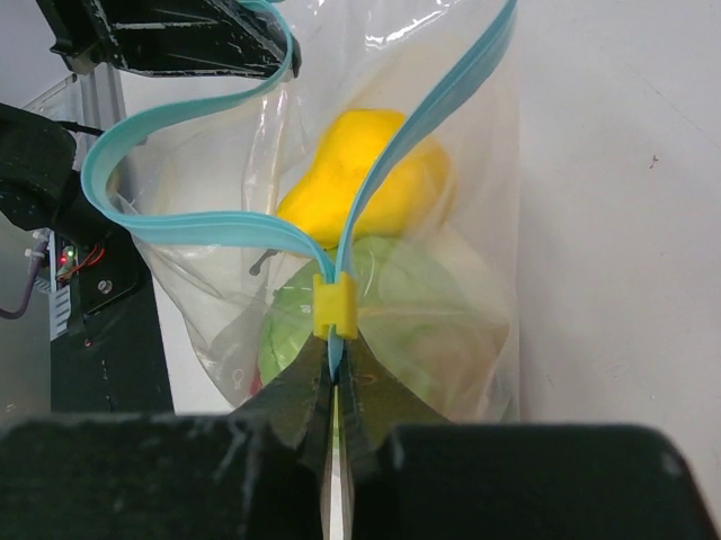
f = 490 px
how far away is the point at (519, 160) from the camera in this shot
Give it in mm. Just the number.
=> 377
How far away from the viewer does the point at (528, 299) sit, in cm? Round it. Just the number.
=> 33
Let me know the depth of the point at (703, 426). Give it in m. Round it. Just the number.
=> 0.27
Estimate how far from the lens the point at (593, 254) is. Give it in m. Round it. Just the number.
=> 0.33
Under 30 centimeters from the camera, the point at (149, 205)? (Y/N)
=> N
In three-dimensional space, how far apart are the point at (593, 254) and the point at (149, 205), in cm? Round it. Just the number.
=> 42
